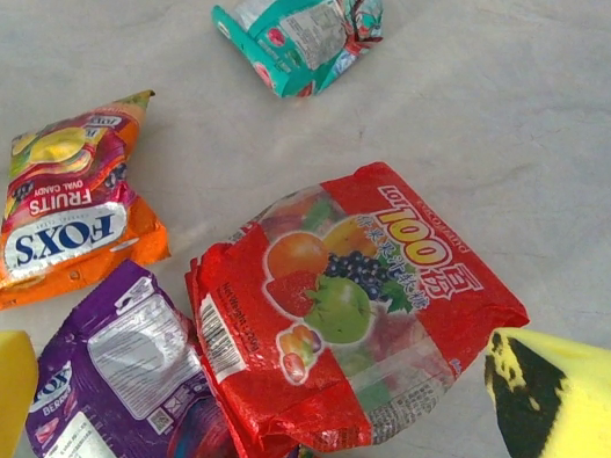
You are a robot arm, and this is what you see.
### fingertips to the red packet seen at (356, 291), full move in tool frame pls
2.1in to the right, 3.5in down, 4.9in forward

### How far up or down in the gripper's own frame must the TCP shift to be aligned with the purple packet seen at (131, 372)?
6.0in down

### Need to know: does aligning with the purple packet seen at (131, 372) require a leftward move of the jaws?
Yes

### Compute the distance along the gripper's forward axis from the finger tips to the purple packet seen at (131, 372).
5.0in

